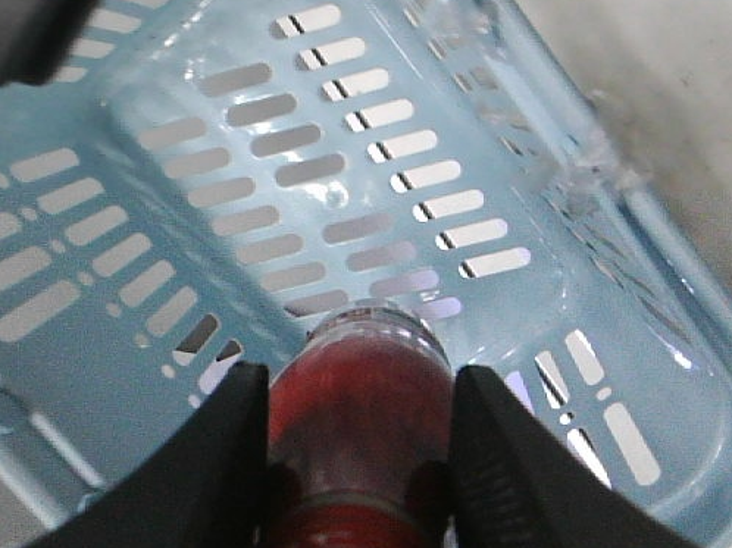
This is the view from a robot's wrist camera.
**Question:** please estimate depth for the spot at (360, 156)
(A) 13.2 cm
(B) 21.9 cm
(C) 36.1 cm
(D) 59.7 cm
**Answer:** (C)

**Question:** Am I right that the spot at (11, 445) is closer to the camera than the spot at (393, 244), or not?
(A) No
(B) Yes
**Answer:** (B)

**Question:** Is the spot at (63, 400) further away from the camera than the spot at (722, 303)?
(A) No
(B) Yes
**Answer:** (B)

